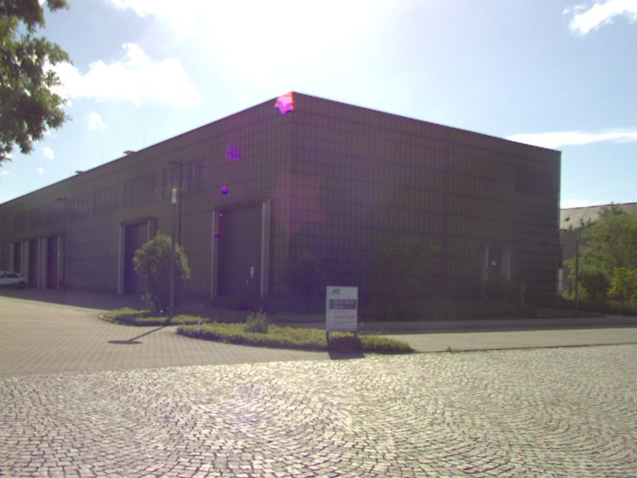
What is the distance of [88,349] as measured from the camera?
12.4 metres

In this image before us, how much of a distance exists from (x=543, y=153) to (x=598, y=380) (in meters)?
36.1

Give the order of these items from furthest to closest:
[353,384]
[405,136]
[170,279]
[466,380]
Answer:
[405,136], [170,279], [466,380], [353,384]

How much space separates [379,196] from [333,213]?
3.48 meters

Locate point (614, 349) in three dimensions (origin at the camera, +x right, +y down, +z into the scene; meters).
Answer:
(7.72, 2.89, 18.61)

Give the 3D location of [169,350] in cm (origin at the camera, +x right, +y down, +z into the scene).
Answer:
(-304, 223, 1279)

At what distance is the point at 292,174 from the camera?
3154 centimetres

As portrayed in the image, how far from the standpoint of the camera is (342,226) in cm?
3347

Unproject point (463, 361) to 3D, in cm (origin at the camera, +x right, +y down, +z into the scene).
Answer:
(288, 244, 1366)

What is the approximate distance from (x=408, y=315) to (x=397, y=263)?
311 cm

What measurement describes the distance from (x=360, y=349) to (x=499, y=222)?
97.8ft

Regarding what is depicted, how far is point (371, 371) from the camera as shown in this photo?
1155 centimetres

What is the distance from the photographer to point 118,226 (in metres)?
46.7

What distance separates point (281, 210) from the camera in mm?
31733

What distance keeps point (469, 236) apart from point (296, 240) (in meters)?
13.1

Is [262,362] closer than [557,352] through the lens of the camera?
Yes

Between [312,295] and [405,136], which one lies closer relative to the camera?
[312,295]

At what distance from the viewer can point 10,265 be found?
69.3 metres

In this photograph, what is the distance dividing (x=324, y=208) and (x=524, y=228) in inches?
653

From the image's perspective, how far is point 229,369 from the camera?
35.2 feet

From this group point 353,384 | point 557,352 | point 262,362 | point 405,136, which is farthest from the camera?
point 405,136

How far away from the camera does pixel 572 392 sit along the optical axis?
404 inches

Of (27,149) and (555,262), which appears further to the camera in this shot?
(555,262)
